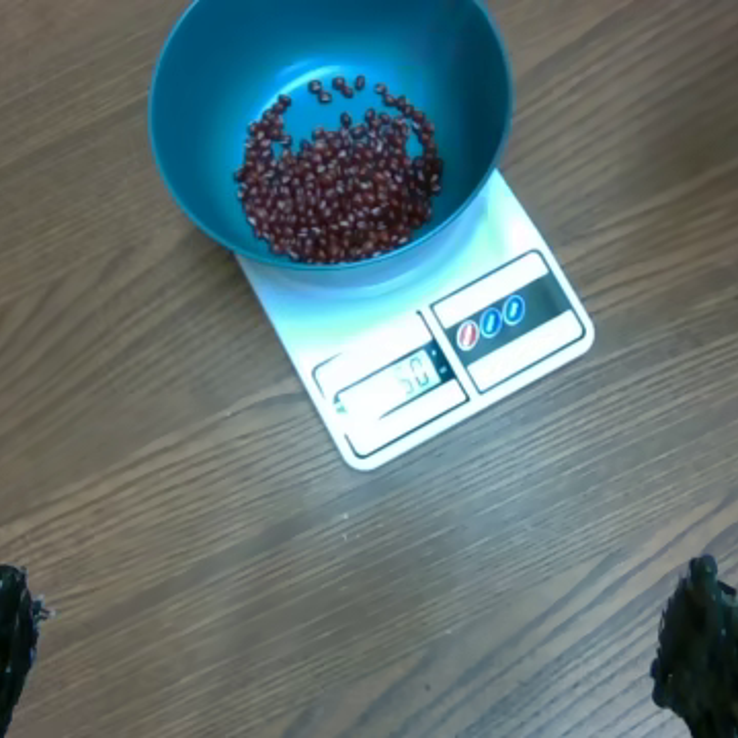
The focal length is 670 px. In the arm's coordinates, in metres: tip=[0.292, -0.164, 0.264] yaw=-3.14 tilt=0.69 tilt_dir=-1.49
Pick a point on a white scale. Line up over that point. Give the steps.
White scale: pixel (509, 318)
Where the gripper would land: (389, 550)
Gap right in the picture: about 0.065 m
Gap up in the picture: about 0.123 m
Picture right, in the arm's axes = (cos(yaw), sin(yaw)) = (cos(-3.14), sin(-3.14)) = (-1.000, -0.002)
Picture up, in the arm's axes = (-sin(yaw), cos(yaw)) = (0.002, -1.000)
Move = gap right * picture right + gap up * picture up = 0.065 * (-1.000, -0.002) + 0.123 * (0.002, -1.000) = (-0.065, -0.123) m
Target = tip + move = (0.292, -0.164) + (-0.065, -0.123) = (0.227, -0.287) m
Distance to move = sqrt((-0.065)^2 + (-0.123)^2) = 0.139 m
Already lined up (within 0.02 m)? 0.139 >= 0.02, so no
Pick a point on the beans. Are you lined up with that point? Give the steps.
Beans: pixel (339, 175)
Where the gripper would land: (389, 550)
Gap right in the picture: about -0.026 m
Gap up in the picture: about 0.195 m
Picture right, in the arm's axes = (cos(yaw), sin(yaw)) = (cos(-3.14), sin(-3.14)) = (-1.000, -0.002)
Picture up, in the arm's axes = (-sin(yaw), cos(yaw)) = (0.002, -1.000)
Move = gap right * picture right + gap up * picture up = -0.026 * (-1.000, -0.002) + 0.195 * (0.002, -1.000) = (0.026, -0.195) m
Target = tip + move = (0.292, -0.164) + (0.026, -0.195) = (0.318, -0.359) m
Distance to move = sqrt(0.026^2 + (-0.195)^2) = 0.197 m
Lined up (within 0.02 m)? 0.197 >= 0.02, so no
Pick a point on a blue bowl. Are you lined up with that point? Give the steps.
Blue bowl: pixel (193, 103)
Where the gripper would land: (389, 550)
Gap right in the picture: about -0.098 m
Gap up in the picture: about 0.220 m
Picture right, in the arm's axes = (cos(yaw), sin(yaw)) = (cos(-3.14), sin(-3.14)) = (-1.000, -0.002)
Picture up, in the arm's axes = (-sin(yaw), cos(yaw)) = (0.002, -1.000)
Move = gap right * picture right + gap up * picture up = -0.098 * (-1.000, -0.002) + 0.220 * (0.002, -1.000) = (0.098, -0.220) m
Target = tip + move = (0.292, -0.164) + (0.098, -0.220) = (0.390, -0.384) m
Distance to move = sqrt(0.098^2 + (-0.220)^2) = 0.241 m
Lined up (within 0.02 m)? 0.241 >= 0.02, so no
